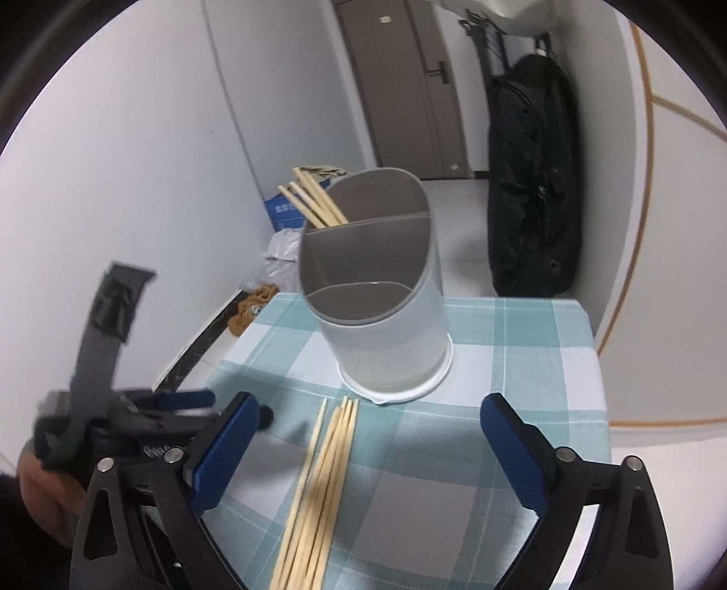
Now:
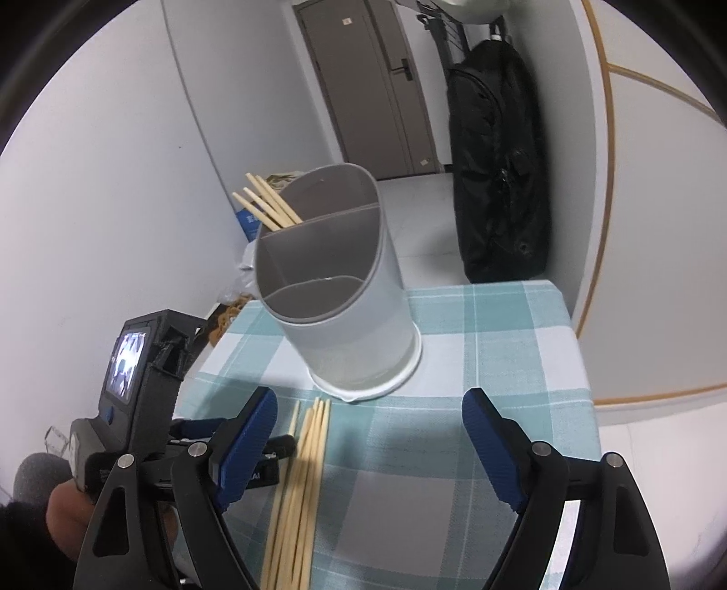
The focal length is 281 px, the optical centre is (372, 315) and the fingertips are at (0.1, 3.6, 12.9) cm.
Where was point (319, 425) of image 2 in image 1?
[346, 423]
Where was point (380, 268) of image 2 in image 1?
[428, 279]
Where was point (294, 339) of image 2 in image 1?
[332, 338]
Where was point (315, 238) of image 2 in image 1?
[360, 240]
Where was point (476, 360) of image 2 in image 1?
[504, 373]
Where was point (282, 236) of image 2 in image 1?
[327, 234]
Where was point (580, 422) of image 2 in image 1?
[595, 442]
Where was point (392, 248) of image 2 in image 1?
[438, 258]
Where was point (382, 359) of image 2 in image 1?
[416, 365]
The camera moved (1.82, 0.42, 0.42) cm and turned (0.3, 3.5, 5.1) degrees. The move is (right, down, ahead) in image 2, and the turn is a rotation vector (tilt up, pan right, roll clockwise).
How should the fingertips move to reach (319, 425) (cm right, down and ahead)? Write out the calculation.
In image 1: (346, 423)
Lens distortion: too large to triangulate
Depth by eye ~ 23.1 cm
Right of the camera ~ -4.7 cm
Down from the camera ~ 9.7 cm
From the fingertips = (right, down, depth) - fingertips = (-4.7, 9.7, 23.1) - (0.1, 3.6, 12.9) = (-4.8, 6.1, 10.2) cm
Is that point where the fingertips would close? no
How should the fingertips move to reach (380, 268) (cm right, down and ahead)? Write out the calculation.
In image 1: (428, 279)
Lens distortion: small
Without the rotation = (428, 279) rotated by (-0.3, -3.5, -5.1) degrees = (407, 277)
Shift in x = 407 - 380 = 27 px
Pixels from centre = 407 - 372 = 35 px
Depth = (focal length * move right - pixels from centre * move ahead) / shift = (281 * 1.82 - 35 * 0.42) / 27 = (511.42 - 14.7) / 27 = 496.72 / 27 = 18.4 cm
Right of the camera = (x - centre x) * depth / focal length = (380 - 372) * 18.4 / 281 = 0.5 cm
Down from the camera = (y - centre y) * depth / focal length = (268 - 315) * 18.4 / 281 = -3.1 cm
From the fingertips = (right, down, depth) - fingertips = (0.5, -3.1, 18.4) - (0.1, 3.6, 12.9) = (0.4, -6.7, 5.5) cm
Is that point where the fingertips would close? no
